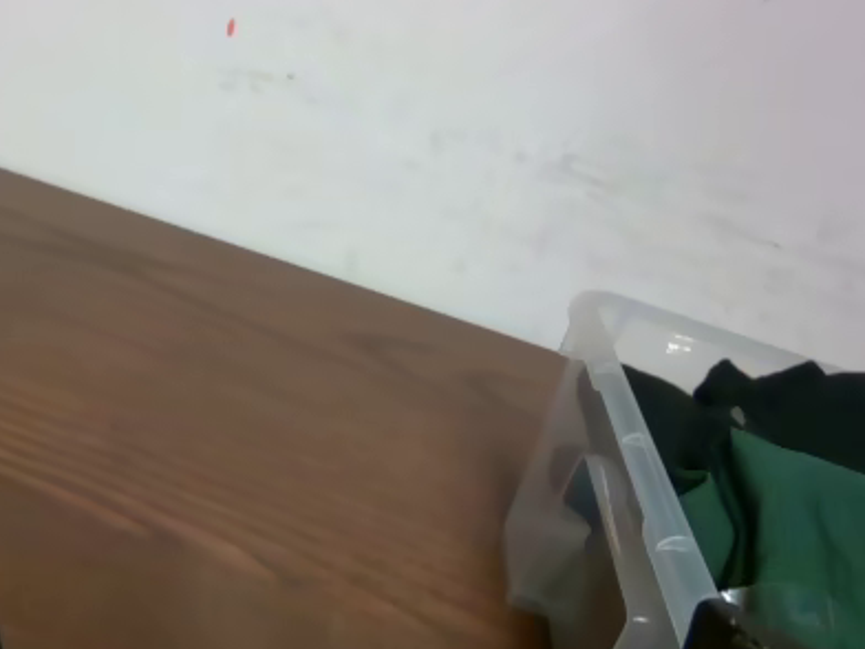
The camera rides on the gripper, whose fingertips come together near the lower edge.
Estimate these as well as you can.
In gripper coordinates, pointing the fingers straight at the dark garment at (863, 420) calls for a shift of 227 mm to the right and 72 mm down.
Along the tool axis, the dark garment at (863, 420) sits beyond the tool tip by 193 mm.
